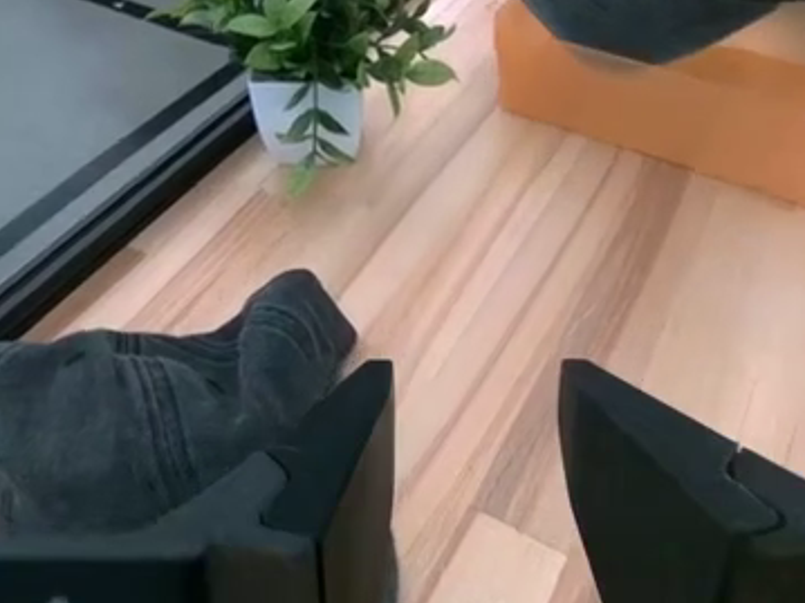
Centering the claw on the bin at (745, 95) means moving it 17.9cm to the right and 0.9cm up.
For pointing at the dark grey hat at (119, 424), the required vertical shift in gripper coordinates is down.
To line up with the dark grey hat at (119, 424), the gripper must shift left.
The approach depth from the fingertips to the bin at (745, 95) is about 32.8cm.
